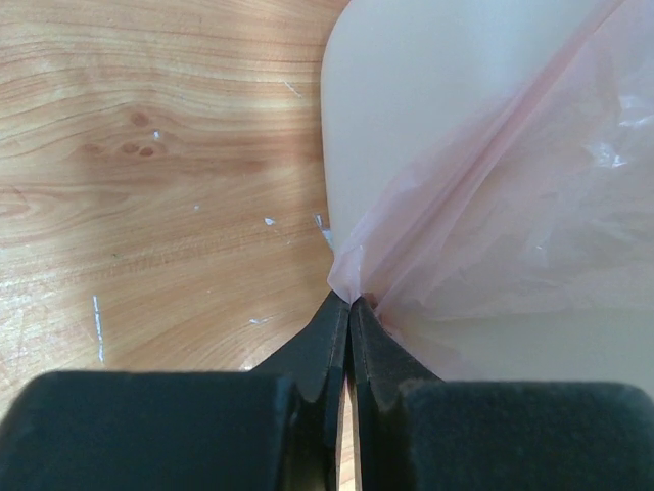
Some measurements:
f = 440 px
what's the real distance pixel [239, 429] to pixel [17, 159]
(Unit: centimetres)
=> Roughly 14.5 cm.
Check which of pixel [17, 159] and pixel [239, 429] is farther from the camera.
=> Pixel [17, 159].
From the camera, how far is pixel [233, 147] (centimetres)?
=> Roughly 17.1 cm.
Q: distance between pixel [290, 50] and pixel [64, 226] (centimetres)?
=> Roughly 10.8 cm.
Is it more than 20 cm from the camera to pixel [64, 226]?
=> No.
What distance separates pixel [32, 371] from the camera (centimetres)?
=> Roughly 14.2 cm.
